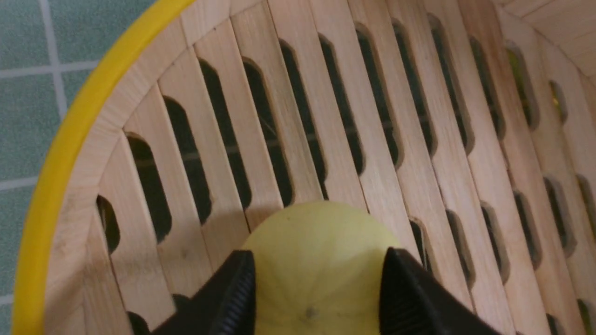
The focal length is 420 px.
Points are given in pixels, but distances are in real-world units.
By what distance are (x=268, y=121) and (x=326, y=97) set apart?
0.88 inches

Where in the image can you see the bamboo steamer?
(51, 177)

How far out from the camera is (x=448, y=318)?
81 millimetres

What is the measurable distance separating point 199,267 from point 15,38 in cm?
11.0

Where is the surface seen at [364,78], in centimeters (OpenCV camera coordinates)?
(2.4, -3.5, 15.5)

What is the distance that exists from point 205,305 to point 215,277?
13 mm

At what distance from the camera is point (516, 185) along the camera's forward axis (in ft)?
0.541

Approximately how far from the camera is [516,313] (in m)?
0.161

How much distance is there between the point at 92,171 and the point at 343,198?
0.270ft

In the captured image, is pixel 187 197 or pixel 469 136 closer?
pixel 187 197

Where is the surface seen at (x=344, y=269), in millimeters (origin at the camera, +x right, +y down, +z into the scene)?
(11, 25, 107)

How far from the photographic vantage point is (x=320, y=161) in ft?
0.494

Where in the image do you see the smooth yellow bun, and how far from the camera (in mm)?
(316,279), 106 mm

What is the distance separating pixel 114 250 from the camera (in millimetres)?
131

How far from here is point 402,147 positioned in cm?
15.7

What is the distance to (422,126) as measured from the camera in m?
0.161

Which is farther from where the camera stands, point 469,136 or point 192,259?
point 469,136

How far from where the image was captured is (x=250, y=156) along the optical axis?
144 mm
